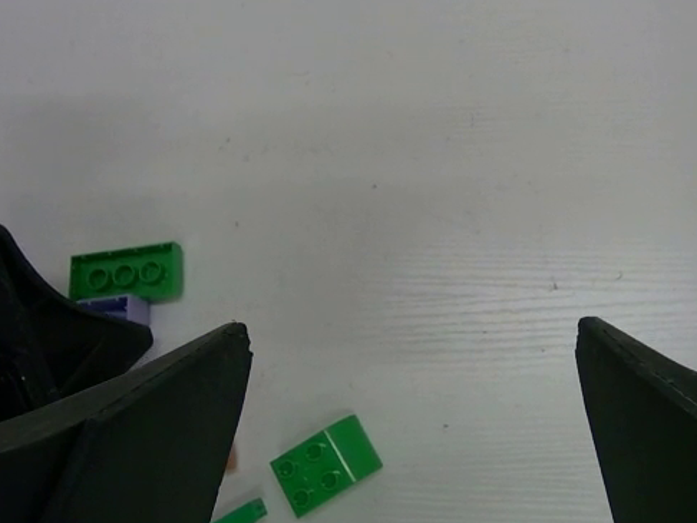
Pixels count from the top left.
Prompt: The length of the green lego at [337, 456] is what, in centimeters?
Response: Around 4.9 cm.

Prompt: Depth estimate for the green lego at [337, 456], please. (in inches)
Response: Around 11.3 in.

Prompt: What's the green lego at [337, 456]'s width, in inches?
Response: Around 1.2 in.

